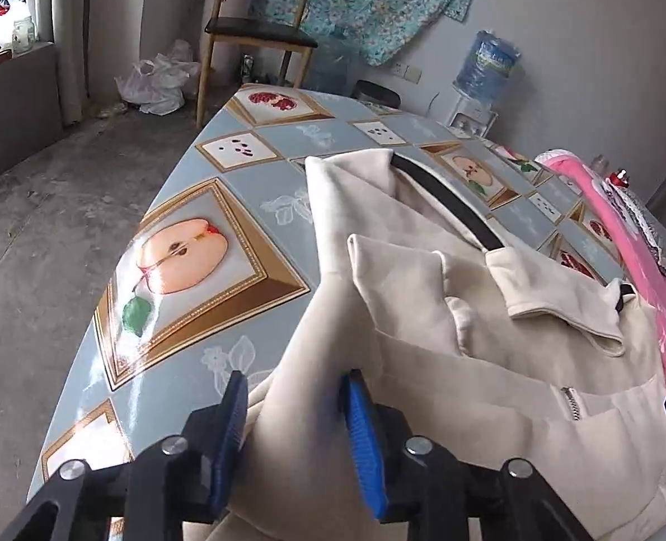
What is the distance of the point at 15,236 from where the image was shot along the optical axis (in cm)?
64.1

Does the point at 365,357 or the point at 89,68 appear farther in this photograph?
the point at 89,68

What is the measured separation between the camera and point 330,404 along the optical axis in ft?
0.369

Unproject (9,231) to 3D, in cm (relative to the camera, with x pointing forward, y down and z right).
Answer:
(64.0, -13.6, -89.4)

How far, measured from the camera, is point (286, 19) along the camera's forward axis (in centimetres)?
145.7

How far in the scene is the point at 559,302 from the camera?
255 mm

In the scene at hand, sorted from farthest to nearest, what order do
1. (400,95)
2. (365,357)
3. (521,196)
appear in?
(400,95), (521,196), (365,357)

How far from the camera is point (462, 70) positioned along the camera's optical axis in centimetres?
157.2

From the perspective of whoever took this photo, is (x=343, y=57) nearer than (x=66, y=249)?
No

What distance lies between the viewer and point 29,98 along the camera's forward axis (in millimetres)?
711

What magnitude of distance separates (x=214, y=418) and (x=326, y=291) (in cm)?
6.9

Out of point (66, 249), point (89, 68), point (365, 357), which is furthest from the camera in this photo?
point (89, 68)

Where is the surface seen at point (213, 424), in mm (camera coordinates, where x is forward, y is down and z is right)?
(80, 41, -31)

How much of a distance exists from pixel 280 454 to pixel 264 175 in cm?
24.6

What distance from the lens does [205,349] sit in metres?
0.172

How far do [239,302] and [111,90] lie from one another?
158.9cm

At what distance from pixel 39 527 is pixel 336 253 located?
210 millimetres

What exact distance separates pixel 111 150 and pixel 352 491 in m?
1.268

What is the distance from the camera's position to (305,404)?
108mm

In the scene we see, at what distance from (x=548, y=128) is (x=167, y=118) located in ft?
7.156

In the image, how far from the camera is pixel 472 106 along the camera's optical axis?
1.596 m

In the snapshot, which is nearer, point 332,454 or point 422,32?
point 332,454

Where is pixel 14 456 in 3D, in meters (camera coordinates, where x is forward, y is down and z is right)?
(0.358, 0.341, -0.586)
